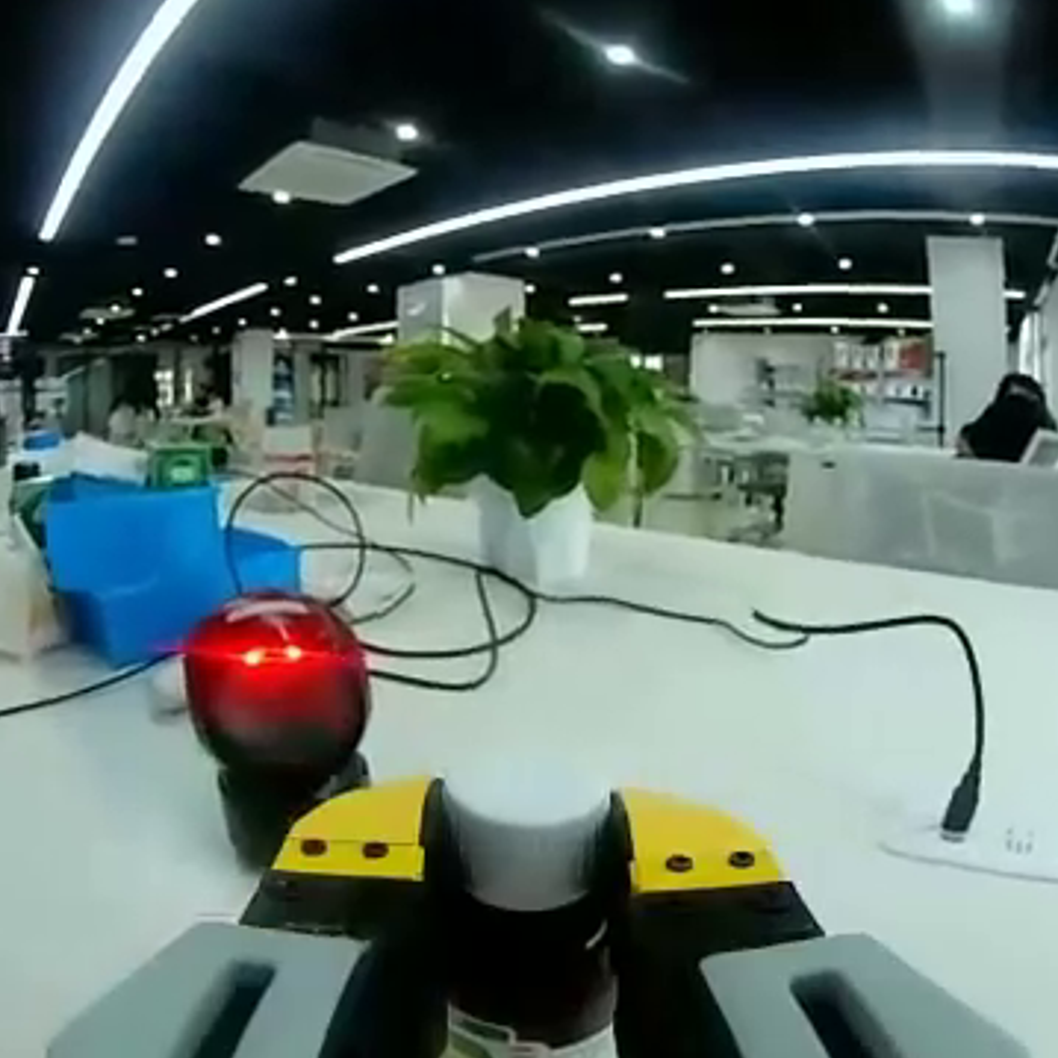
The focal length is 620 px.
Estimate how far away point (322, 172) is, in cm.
363.7
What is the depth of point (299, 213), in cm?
457.5
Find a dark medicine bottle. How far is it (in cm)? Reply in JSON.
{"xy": [514, 850], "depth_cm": 8.4}
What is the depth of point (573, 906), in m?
0.083
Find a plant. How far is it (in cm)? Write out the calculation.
Location: (534, 408)
Edges: (390, 387), (678, 449)
Size in the image = √((678 - 390)² + (449 - 387)²) = 295 px
Physical size ≈ 33.3 cm
Distance = focal length · physical size / size in the image = 620 · 33.3 / 295 = 70.0 cm
